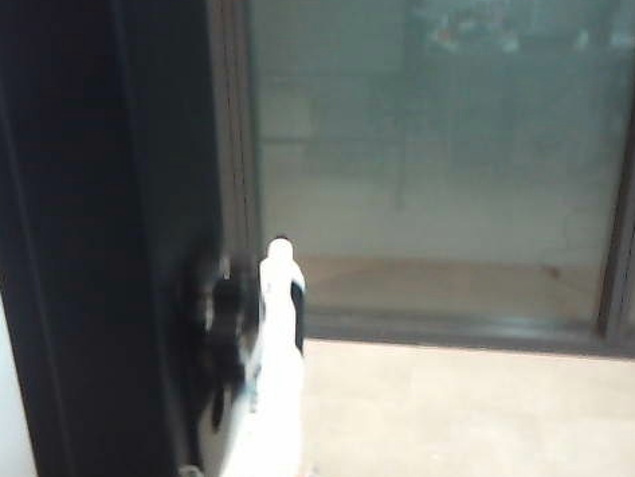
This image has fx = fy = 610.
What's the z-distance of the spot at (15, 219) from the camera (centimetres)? About 9.5 cm.
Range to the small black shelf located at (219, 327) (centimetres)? Close to 10.3 cm.
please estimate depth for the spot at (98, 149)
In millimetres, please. 86 mm from the camera.
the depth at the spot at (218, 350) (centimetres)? It's roughly 10.5 cm from the lens.
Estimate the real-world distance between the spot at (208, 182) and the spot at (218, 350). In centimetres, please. Around 3.0 cm.
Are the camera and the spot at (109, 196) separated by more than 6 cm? yep
